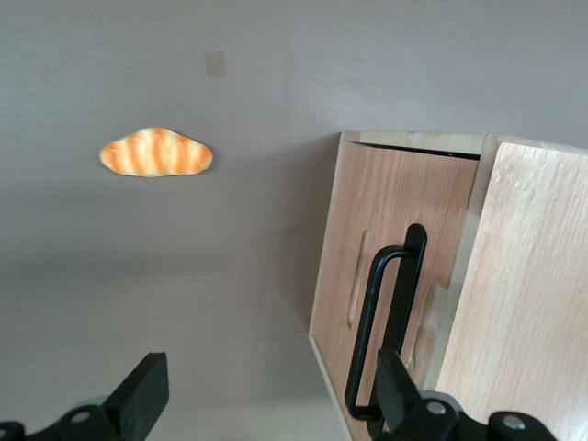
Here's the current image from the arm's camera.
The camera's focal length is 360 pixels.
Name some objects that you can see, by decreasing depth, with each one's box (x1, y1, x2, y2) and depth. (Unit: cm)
1. orange striped bread: [100, 128, 212, 177]; 44.7 cm
2. wooden cabinet: [310, 132, 588, 441]; 24.0 cm

